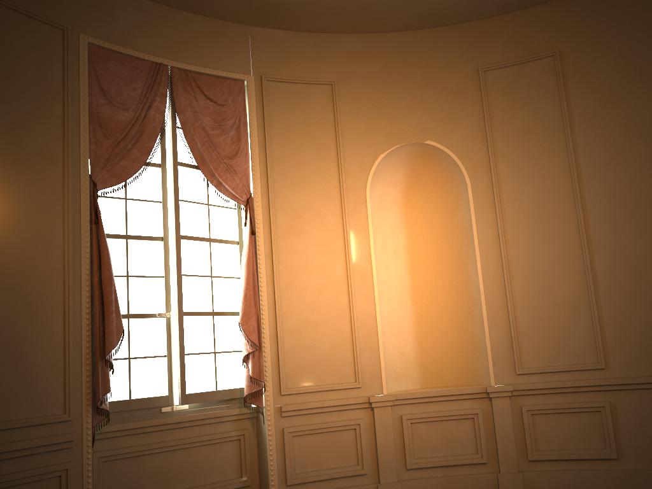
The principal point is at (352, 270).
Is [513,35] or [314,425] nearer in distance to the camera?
[314,425]

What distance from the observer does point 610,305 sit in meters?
4.64

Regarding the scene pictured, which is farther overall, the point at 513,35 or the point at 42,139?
the point at 513,35

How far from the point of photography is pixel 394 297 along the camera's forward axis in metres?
5.37

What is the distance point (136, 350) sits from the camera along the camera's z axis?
170 inches

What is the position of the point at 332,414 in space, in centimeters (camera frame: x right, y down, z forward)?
(-17, 121, 475)

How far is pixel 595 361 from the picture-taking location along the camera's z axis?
4650 millimetres

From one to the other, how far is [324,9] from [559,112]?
7.41 ft

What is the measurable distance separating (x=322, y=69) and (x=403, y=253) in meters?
1.89

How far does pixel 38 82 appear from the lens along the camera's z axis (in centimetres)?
391

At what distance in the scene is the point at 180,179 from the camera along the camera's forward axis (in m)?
4.66

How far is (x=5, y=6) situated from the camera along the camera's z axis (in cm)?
380

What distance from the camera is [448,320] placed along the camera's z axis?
212 inches

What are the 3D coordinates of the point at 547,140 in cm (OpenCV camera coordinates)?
(173, -115, 499)

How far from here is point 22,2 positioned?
390 centimetres

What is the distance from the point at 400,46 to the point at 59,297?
12.2 feet

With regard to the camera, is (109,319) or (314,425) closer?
(109,319)

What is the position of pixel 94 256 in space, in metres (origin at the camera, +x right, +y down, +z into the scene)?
(-1.81, -0.10, 3.97)

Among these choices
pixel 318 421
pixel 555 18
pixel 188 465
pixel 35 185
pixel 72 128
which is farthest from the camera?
pixel 555 18

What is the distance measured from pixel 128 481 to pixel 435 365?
279cm

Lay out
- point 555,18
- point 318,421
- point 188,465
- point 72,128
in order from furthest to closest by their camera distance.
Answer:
point 555,18 > point 318,421 > point 188,465 > point 72,128

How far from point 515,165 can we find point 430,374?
2075 millimetres

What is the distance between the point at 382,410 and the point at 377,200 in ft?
6.43
